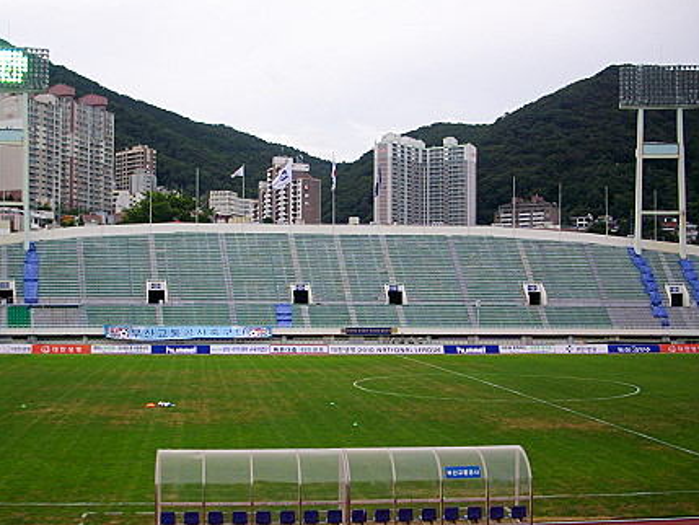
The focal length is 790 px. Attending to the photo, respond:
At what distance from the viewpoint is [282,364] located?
46022 millimetres

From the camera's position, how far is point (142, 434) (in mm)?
23857

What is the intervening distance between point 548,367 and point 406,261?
971 inches

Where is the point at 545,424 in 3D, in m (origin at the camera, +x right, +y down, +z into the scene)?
(6.54, 5.44, 26.84)

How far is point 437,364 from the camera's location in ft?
153

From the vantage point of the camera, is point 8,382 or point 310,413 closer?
point 310,413

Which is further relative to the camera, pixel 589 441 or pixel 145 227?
pixel 145 227

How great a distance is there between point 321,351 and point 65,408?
26.6 metres

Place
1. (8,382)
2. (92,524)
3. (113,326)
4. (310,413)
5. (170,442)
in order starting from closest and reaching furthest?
1. (92,524)
2. (170,442)
3. (310,413)
4. (8,382)
5. (113,326)

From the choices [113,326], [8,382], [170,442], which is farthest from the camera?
[113,326]

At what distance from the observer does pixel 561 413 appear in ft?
96.0

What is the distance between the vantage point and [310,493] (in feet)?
49.9

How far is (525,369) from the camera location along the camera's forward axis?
1754 inches

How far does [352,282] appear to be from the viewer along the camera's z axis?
2571 inches

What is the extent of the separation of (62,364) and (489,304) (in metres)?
34.0

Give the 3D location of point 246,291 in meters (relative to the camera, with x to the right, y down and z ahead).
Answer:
(-8.18, 2.28, 62.82)

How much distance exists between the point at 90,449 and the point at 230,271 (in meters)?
43.5

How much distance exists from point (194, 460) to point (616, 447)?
13751 mm

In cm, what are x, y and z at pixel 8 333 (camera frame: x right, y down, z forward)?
(-2360, 490, 5372)

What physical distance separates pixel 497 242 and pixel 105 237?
34337 millimetres

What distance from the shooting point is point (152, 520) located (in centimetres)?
1554

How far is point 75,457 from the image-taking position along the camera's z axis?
20.7 metres

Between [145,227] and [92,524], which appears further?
[145,227]
